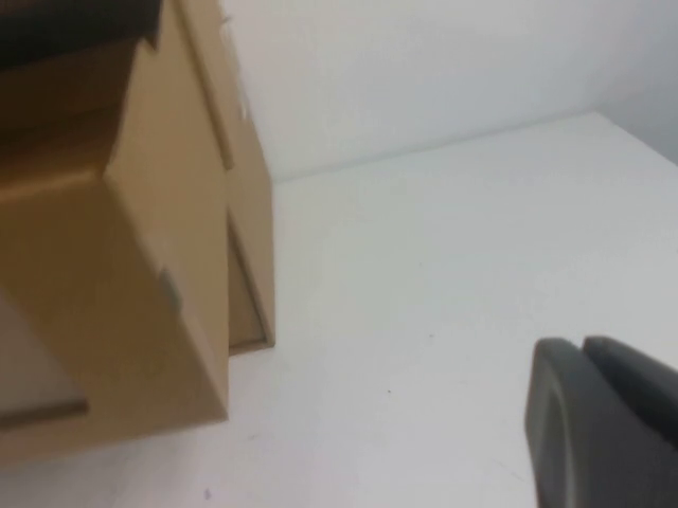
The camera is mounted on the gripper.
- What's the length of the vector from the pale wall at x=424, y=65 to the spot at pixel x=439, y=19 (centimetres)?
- 4.5 cm
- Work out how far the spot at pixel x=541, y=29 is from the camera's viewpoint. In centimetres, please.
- 64.0 cm
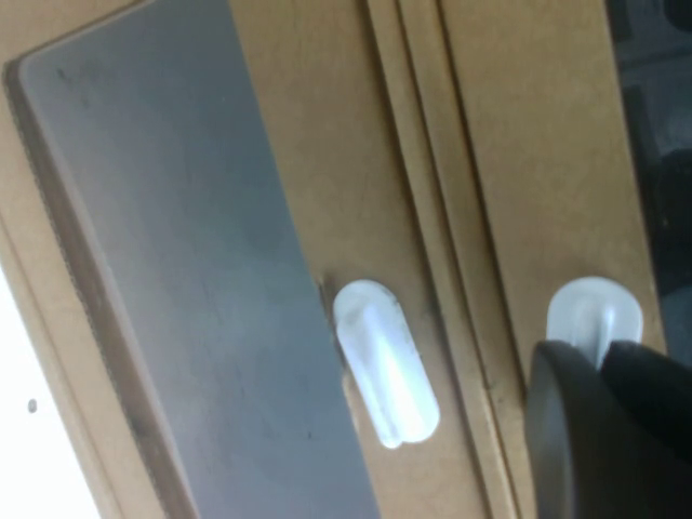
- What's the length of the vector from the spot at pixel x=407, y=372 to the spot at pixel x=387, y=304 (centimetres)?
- 1.5 cm
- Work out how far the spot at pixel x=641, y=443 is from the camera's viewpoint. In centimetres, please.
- 8.0 cm
